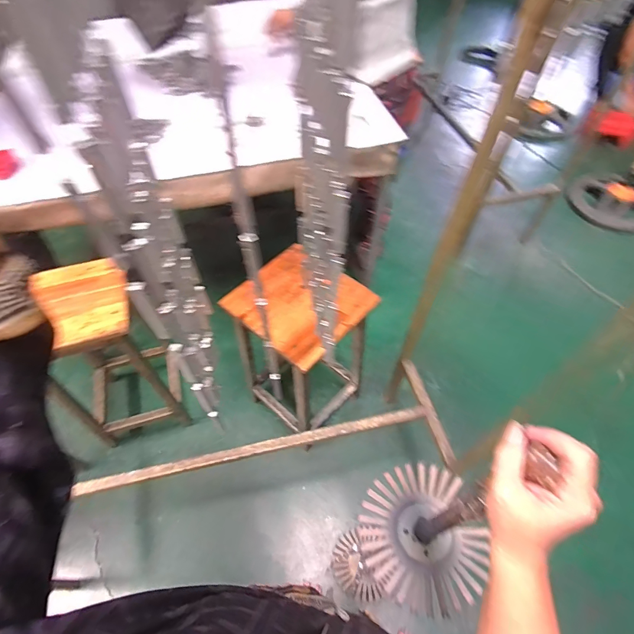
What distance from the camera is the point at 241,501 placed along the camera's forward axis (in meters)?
1.24

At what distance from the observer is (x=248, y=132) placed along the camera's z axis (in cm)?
120.0

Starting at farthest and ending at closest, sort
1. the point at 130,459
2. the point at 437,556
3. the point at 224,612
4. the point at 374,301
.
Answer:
the point at 130,459 → the point at 374,301 → the point at 437,556 → the point at 224,612

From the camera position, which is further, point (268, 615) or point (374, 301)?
point (374, 301)

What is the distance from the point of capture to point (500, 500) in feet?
0.97

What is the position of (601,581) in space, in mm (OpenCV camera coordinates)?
(951, 887, 1230)

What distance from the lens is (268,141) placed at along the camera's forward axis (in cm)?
122.5

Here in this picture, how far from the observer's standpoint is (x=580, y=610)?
122.9cm

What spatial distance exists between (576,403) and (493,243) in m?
0.80

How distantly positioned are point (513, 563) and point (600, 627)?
56.55 inches

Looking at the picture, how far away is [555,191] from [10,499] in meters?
2.06

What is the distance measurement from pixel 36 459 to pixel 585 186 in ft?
9.42

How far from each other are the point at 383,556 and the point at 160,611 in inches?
15.53

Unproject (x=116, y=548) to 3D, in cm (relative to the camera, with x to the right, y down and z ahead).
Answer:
(-68.7, 79.6, 122.5)

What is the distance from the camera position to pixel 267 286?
104.3 centimetres

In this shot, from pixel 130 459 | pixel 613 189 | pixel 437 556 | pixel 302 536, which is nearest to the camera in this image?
pixel 437 556

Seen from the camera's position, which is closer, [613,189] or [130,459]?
[130,459]

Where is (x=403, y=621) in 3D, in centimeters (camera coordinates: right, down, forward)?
(26.1, 92.5, 108.9)

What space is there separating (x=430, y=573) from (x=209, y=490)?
1035 millimetres

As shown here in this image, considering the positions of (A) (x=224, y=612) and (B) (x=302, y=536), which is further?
(B) (x=302, y=536)

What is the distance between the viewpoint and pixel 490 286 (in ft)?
6.41

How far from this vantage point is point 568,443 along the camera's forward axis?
0.28 meters

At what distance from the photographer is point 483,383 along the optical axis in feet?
4.94
